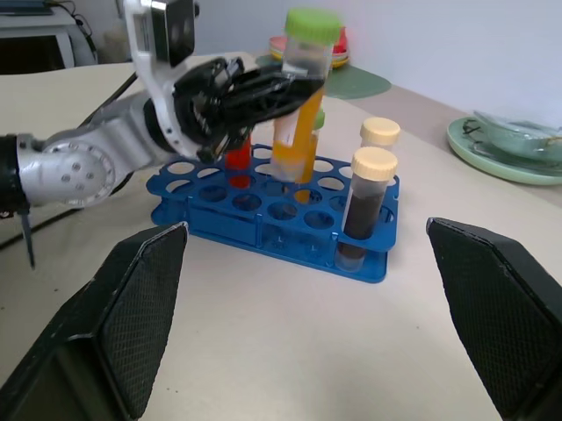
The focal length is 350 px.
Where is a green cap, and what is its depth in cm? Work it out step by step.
Position in the image: (311, 25)
Edges: (286, 20), (339, 29)
Apparent size = √((339 − 286)² + (29 − 20)²) = 54 px
True size ≈ 3.7 cm
Depth = focal length × true size / apparent size = 350 × 3.7 / 54 = 24.0 cm
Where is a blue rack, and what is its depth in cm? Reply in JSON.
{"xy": [260, 218], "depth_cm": 31.1}
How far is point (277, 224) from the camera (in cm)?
30.5
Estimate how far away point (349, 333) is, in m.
0.273
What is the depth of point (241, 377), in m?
0.241
